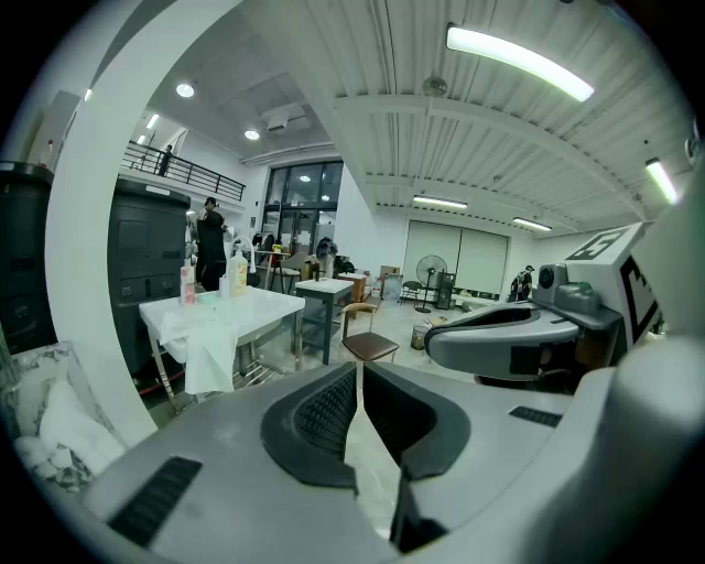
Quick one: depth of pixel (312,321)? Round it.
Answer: Approximately 1.52 m.
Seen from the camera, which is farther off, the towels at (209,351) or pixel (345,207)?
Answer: Pixel (345,207) is deeper.
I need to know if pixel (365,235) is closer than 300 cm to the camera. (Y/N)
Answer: N
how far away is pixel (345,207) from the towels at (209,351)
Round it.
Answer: About 5.43 m.
